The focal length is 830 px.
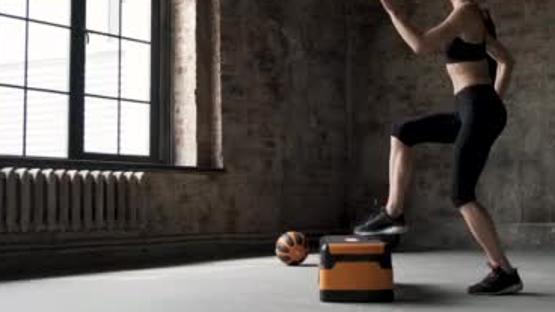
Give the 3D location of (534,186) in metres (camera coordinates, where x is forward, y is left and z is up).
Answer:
(8.32, -2.58, -0.30)

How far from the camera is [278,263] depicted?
645 cm

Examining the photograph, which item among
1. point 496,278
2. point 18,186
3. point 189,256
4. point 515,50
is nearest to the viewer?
point 496,278

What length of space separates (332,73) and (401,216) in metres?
5.17

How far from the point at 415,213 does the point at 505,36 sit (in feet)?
6.84

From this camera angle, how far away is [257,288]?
456 cm

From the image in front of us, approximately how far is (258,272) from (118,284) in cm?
112

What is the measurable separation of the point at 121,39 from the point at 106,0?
36 centimetres

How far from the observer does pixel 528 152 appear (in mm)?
8363

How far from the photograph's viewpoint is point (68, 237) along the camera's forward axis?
610cm

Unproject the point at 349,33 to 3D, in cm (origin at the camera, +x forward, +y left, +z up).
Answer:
(944, -82, 140)

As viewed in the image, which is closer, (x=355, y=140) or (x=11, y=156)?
(x=11, y=156)

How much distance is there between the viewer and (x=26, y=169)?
573 centimetres

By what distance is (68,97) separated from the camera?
6.52 metres

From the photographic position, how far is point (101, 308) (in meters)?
3.73

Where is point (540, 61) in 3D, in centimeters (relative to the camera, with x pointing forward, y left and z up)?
(833, -266, 96)

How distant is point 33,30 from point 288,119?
3.08 m

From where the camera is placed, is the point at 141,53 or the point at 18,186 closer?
the point at 18,186

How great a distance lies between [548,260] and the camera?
6.61 meters

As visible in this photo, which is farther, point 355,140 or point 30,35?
point 355,140

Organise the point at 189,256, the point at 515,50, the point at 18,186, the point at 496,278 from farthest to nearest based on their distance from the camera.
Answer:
the point at 515,50, the point at 189,256, the point at 18,186, the point at 496,278

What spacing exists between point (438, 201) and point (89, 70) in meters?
4.03

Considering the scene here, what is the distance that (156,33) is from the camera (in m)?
7.47
